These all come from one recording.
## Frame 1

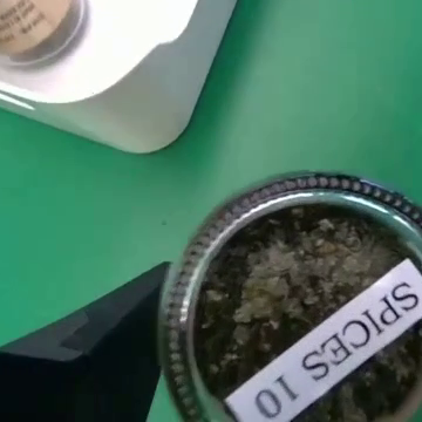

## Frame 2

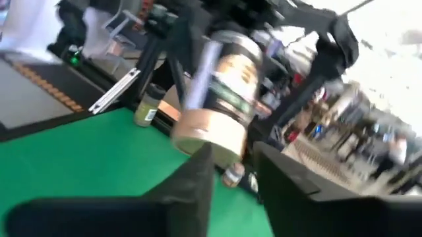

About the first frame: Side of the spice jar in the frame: right.
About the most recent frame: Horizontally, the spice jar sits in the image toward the left.
